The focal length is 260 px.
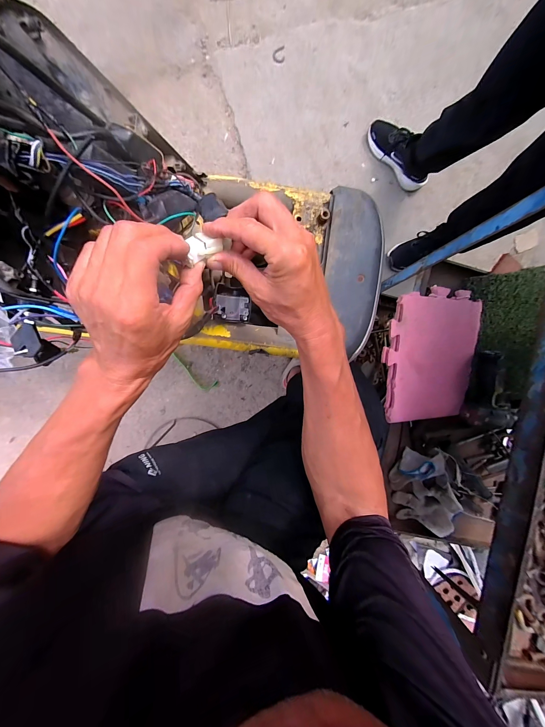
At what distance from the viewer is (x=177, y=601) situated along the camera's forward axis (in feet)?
0.674

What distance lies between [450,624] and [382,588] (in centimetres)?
22.8

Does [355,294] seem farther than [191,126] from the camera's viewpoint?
No

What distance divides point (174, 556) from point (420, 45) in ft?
5.074

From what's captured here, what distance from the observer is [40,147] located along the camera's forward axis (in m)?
0.183

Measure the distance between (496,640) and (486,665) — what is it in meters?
0.030

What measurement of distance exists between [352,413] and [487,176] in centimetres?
113.6

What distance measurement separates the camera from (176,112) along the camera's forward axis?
2.956ft

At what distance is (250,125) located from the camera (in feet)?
2.972

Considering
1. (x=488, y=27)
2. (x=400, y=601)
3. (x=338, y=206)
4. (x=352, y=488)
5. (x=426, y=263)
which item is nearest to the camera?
(x=400, y=601)

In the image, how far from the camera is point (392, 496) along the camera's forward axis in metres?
0.633

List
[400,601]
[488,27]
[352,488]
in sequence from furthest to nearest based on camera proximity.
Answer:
1. [488,27]
2. [352,488]
3. [400,601]

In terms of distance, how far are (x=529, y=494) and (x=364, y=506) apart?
196 millimetres

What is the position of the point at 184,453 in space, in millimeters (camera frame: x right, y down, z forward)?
(-153, 155, 453)

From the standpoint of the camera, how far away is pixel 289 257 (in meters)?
0.218

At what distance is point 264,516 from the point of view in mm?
397

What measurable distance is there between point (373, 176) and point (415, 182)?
0.469ft

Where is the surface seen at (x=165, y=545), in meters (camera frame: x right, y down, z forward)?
(-0.108, 0.184, 0.264)

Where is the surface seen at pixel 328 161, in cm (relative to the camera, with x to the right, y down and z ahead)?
(20.0, -72.6, 93.8)

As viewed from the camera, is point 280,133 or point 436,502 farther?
point 280,133

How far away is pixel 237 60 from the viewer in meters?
0.890

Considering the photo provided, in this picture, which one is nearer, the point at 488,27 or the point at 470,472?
the point at 470,472

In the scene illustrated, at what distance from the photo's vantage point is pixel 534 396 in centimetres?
32.5
